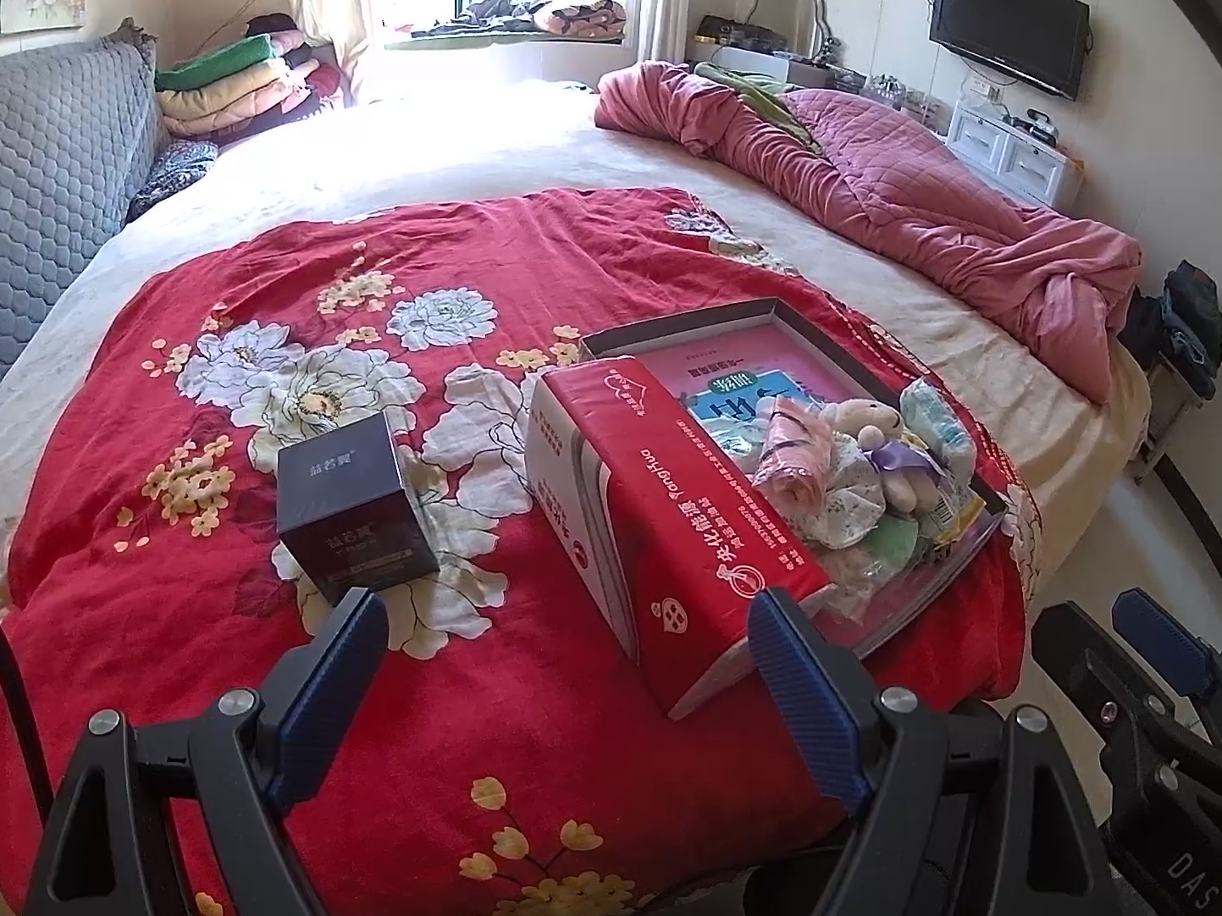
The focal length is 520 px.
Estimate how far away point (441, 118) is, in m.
1.159
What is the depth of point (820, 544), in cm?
25.4
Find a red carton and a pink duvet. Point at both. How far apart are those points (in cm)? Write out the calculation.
Red carton: pixel (659, 522), depth: about 21.9 cm
Pink duvet: pixel (917, 185), depth: about 65.5 cm
Offset in the image plane: about 73.3 cm
Depth offset = 65.5 - 21.9 = 43.6 cm
Total distance = sqrt(offset in the image plane^2 + depth offset^2) = sqrt(73.3^2 + 43.6^2) = 85.3 cm
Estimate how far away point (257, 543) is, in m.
0.299
